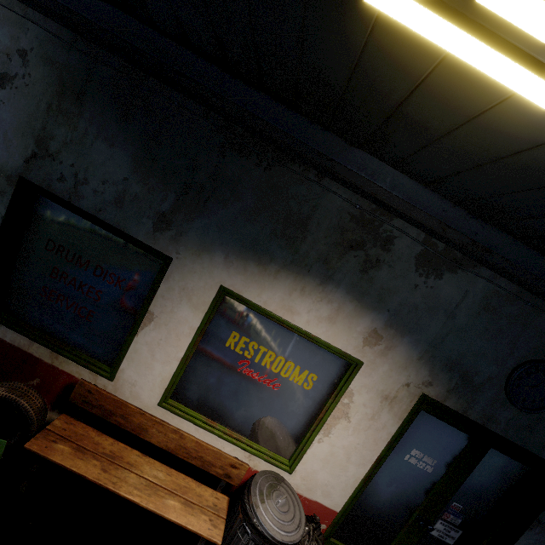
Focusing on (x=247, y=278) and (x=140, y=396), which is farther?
(x=140, y=396)

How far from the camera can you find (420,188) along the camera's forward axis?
2461mm

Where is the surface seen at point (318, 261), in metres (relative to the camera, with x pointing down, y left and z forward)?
(-0.11, -0.48, 2.79)

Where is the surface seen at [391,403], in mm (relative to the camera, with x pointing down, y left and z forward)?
(1436, -1305, 2994)

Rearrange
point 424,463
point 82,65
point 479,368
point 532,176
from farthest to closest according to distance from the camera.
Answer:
point 424,463
point 479,368
point 82,65
point 532,176

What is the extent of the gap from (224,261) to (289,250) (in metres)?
0.68

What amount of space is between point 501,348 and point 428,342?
750 millimetres

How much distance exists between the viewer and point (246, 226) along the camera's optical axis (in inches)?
109

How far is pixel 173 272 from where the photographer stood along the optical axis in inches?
113

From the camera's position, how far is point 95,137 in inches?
106

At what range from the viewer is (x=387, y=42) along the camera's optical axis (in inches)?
48.6

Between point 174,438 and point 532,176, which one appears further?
point 174,438

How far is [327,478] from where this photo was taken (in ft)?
10.4

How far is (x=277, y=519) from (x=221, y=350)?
1656 millimetres

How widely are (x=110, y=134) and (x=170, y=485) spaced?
3635 millimetres

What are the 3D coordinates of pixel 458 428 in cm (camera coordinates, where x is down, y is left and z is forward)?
(177, -211, 309)

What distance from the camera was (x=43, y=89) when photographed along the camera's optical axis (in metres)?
2.65

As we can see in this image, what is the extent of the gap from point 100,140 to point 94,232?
36.6 inches

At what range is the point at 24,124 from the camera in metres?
2.70

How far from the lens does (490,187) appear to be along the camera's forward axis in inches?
75.4

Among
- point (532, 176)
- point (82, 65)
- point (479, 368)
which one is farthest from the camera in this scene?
point (479, 368)

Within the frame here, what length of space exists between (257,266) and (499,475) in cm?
373

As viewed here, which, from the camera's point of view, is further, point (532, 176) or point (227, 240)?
point (227, 240)
